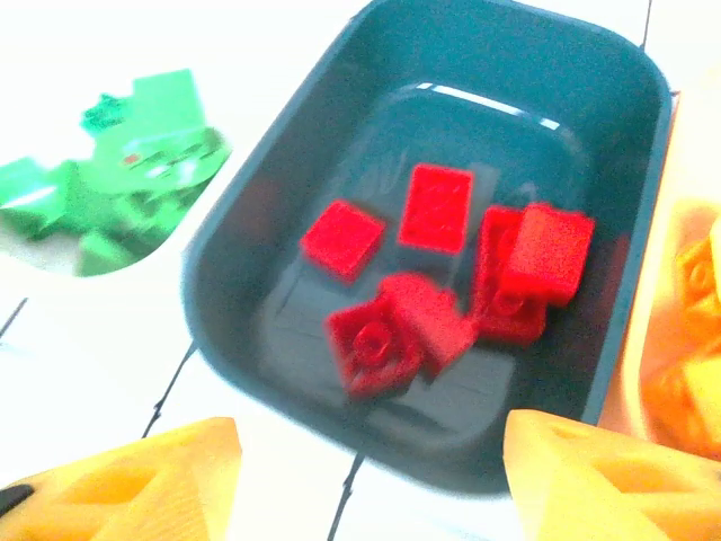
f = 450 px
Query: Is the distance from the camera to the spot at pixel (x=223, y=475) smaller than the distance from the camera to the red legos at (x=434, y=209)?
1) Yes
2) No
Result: 1) Yes
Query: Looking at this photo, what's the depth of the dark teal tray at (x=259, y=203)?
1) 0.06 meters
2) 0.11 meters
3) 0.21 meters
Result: 3) 0.21 meters
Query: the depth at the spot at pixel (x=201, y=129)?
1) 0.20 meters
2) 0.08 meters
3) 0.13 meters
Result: 1) 0.20 meters
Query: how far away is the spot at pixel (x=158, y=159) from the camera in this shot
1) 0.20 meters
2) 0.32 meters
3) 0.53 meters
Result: 1) 0.20 meters
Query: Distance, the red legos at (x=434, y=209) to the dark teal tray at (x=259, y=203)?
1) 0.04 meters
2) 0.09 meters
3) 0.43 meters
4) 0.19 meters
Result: 2) 0.09 meters
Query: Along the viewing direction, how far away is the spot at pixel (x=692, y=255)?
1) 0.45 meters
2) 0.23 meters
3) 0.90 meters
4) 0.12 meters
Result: 2) 0.23 meters
